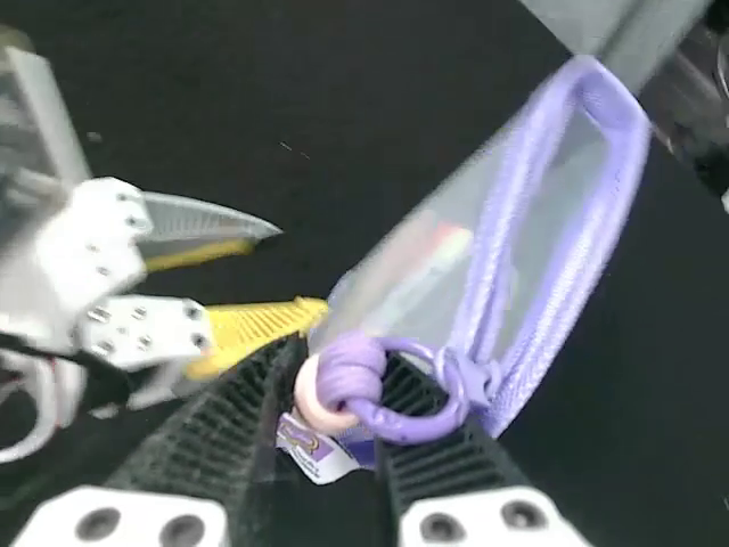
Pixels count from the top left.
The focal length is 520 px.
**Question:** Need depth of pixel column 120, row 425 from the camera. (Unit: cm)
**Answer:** Maybe 29.6 cm.

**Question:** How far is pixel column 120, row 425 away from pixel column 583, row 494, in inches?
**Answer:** Best guess: 11.4 in.

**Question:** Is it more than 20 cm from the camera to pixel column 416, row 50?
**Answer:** Yes

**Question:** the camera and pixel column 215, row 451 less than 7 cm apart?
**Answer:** No

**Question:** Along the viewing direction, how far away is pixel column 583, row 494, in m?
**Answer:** About 0.336 m from the camera.

